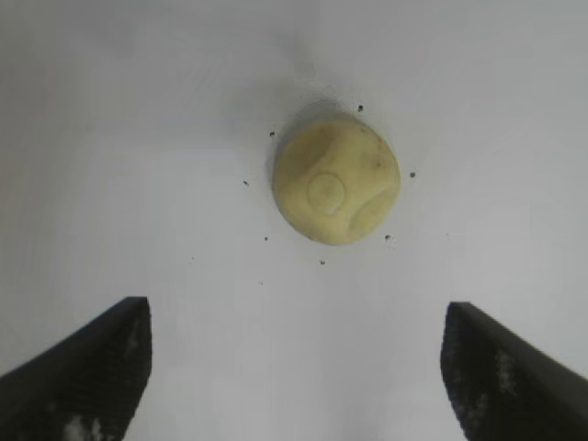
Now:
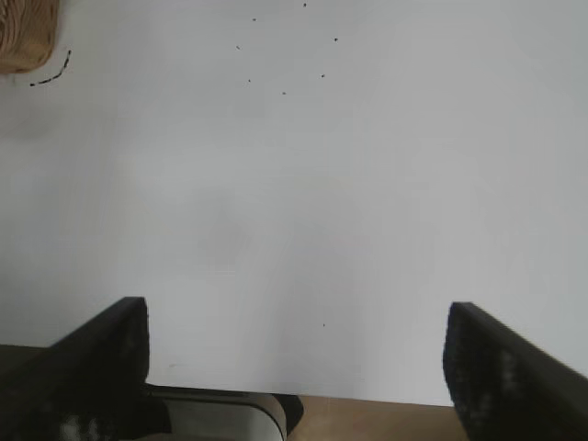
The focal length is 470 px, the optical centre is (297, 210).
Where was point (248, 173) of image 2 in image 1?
[264, 387]
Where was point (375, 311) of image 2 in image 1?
out of view
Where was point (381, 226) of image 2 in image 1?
out of view
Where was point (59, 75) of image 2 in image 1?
out of view
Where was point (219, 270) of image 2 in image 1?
out of view
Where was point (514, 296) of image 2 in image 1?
out of view
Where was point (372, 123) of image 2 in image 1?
hidden
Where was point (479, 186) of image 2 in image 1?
out of view
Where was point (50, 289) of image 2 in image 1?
out of view
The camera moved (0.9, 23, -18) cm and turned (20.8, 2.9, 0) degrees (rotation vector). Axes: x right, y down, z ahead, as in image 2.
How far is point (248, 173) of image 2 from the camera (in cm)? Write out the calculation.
Match in image 1: (264, 387)
Lens distortion: small
Corrected for the turn = (264, 387) rotated by (-20.8, -2.9, 0) degrees = (228, 627)
Disparity in y = 627 − 173 = 454 px
Pixels from centre = 627 − 210 = 417 px
Depth = (focal length × move down − pixels from centre × move ahead) / disparity = (470 × 23 − 417 × (-18)) / 454 = (10810 − (-7506)) / 454 = 18316 / 454 = 40.3 cm
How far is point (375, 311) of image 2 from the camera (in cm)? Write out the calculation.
Match in image 1: out of view, so can't triangulate
Depth ≈ 38.2 cm
